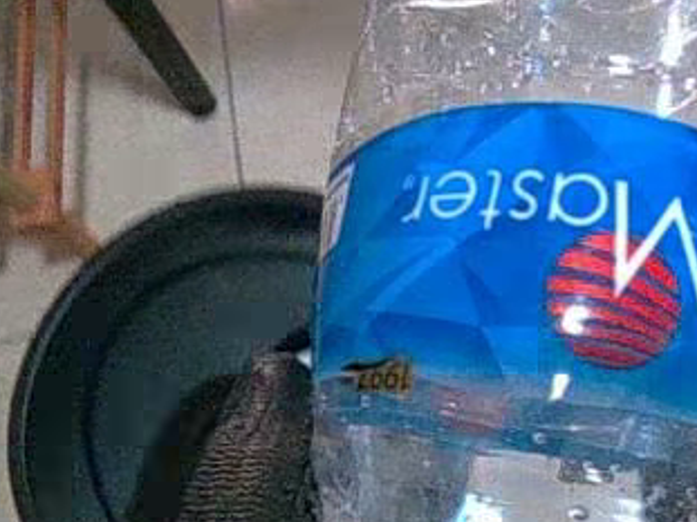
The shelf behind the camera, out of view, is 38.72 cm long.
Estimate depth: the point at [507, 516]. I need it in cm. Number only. 6.8
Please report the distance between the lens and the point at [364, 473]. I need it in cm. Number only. 7.2
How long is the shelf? The shelf is 38.72 cm long.
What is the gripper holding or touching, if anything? No gripper is clearly visible, so I can't tell whether it is holding or touching anything.
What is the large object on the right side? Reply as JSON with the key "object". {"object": "plastic bottle"}
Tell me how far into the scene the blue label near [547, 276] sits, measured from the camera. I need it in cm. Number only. 6.8
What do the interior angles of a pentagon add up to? The interior angles of a pentagon add up to 540 degrees.
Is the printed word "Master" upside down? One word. Yes
